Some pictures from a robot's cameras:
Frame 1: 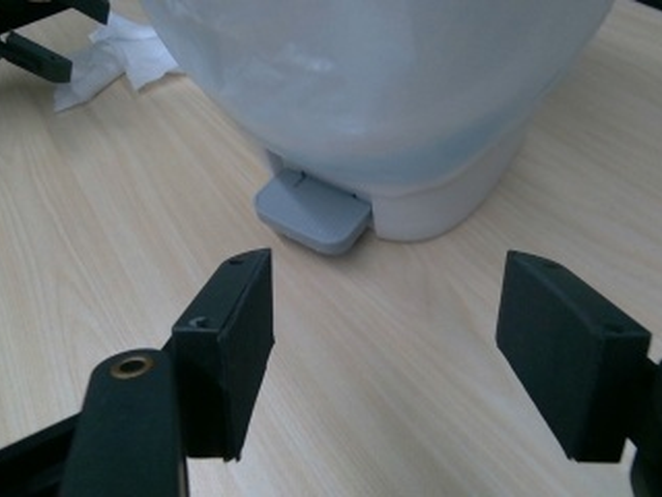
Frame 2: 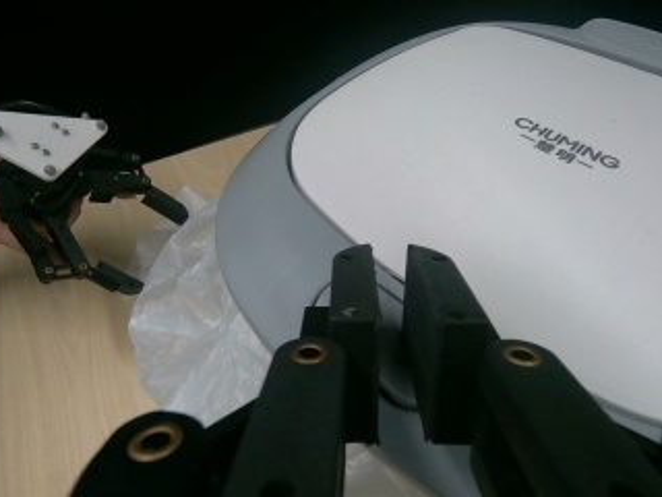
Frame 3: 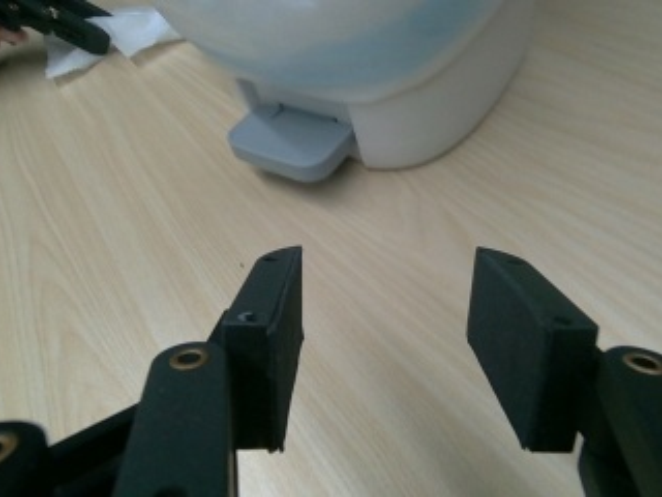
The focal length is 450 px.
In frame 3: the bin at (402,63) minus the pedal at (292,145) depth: -5 cm.
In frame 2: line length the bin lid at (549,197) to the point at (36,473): 39 cm.
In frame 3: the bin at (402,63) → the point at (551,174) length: 10 cm.
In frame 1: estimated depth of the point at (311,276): 27 cm.
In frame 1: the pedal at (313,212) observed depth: 26 cm.
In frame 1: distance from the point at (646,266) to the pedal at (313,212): 19 cm.
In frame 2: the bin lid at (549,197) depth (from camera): 14 cm.
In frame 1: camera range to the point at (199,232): 30 cm.
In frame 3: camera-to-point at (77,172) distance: 31 cm.
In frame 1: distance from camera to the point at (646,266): 25 cm.
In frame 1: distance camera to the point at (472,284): 26 cm.
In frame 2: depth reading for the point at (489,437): 7 cm.
